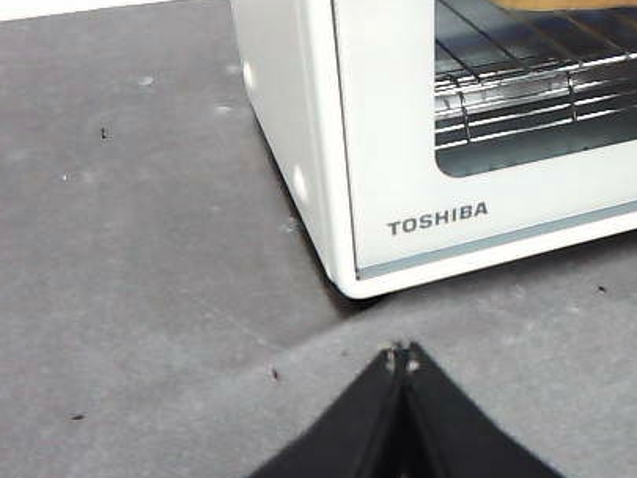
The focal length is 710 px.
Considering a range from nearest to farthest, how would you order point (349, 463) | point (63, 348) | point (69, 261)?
1. point (349, 463)
2. point (63, 348)
3. point (69, 261)

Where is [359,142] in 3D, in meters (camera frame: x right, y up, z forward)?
(0.014, 0.032, 0.237)

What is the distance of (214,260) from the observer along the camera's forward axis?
0.34 metres

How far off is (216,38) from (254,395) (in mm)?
387

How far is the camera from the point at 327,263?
0.28 m

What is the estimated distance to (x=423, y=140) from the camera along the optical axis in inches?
9.61

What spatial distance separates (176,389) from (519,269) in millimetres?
153

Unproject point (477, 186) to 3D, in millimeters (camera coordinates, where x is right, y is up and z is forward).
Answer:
(59, 20, 262)

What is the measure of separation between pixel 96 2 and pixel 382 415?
64.6cm

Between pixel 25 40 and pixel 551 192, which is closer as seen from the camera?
pixel 551 192

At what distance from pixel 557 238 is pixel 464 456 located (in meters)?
0.21

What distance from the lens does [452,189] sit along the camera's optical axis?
25.9 cm

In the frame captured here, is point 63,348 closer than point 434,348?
No

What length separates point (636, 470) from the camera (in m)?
0.23

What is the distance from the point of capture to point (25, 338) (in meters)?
0.31

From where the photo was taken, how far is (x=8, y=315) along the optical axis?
0.32 metres

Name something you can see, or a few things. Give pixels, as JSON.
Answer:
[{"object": "wire rack", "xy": [595, 65]}]

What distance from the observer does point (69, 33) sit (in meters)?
0.61
